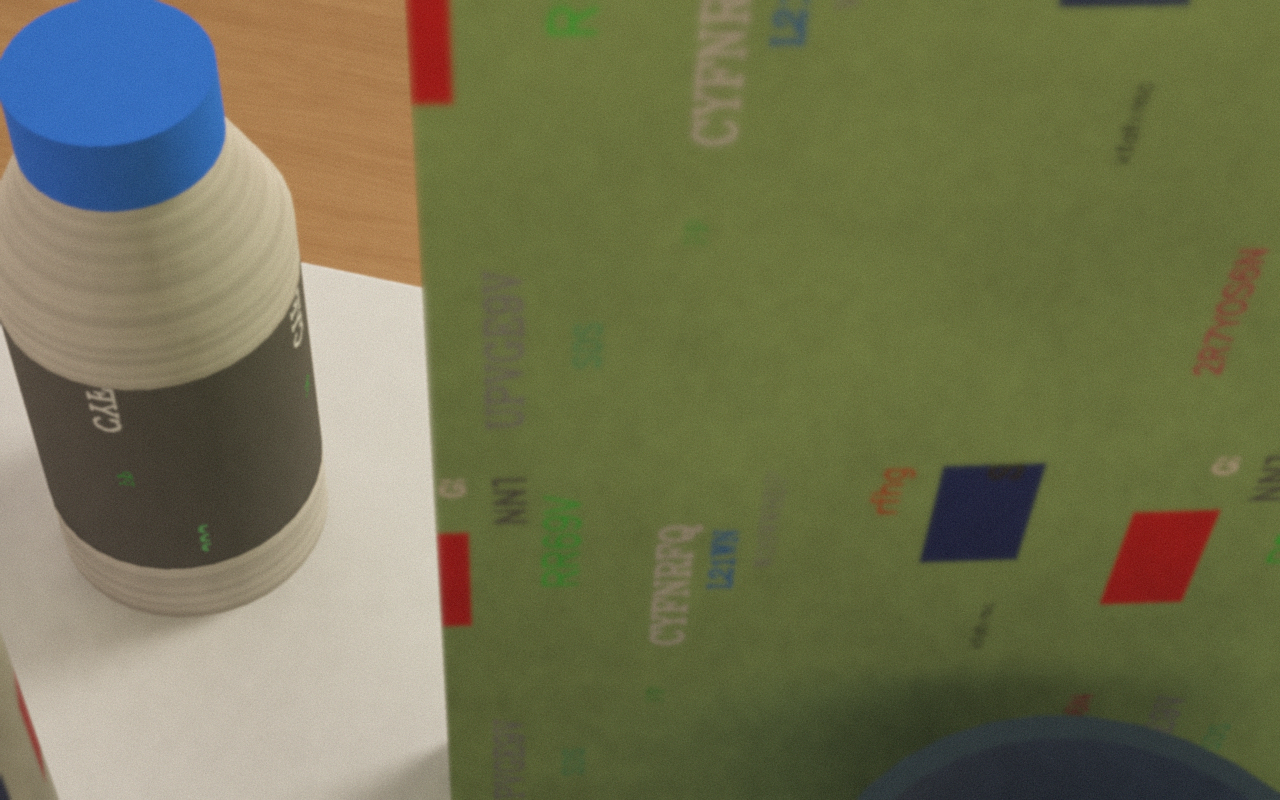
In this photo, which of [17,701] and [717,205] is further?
[17,701]

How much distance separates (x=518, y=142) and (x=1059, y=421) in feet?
0.224

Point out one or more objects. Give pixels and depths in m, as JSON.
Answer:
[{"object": "bottle", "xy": [156, 314], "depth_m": 0.319}]

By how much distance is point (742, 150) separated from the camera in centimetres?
19.1

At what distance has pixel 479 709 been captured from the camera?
0.262 m

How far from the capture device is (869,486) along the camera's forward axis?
23.1cm

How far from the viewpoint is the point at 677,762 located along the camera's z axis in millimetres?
276

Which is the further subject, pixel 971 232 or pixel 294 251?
pixel 294 251

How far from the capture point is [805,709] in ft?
0.877

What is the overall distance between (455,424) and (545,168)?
0.037 meters

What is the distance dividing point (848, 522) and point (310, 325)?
202 millimetres

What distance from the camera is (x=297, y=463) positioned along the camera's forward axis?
36.5cm

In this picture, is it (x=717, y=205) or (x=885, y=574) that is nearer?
(x=717, y=205)

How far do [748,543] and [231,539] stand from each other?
0.148 m

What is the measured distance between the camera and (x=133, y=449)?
1.114 feet

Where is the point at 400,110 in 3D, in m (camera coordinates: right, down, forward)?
(-0.171, -0.206, 1.585)

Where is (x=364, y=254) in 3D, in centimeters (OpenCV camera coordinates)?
(-18.6, -9.8, 150.0)

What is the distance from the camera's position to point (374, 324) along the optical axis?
1.374 ft
